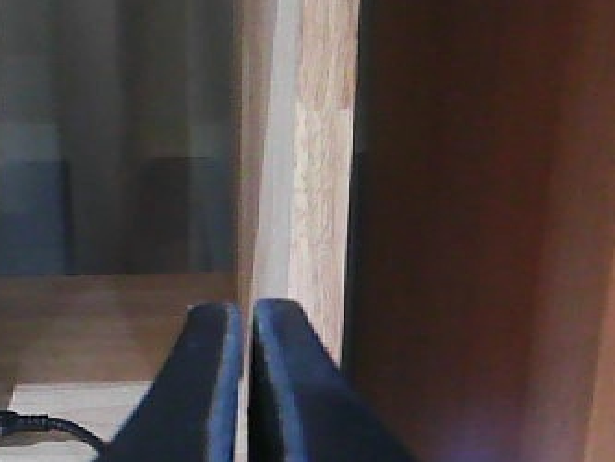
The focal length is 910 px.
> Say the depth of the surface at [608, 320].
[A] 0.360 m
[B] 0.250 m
A
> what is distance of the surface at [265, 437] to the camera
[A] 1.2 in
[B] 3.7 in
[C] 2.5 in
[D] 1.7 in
B
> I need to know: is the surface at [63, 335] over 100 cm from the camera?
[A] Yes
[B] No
B
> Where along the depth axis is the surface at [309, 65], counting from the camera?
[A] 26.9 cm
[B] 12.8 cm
A
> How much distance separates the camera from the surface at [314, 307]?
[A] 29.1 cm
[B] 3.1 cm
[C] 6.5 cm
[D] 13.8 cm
A
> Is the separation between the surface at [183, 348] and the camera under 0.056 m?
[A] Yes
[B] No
B
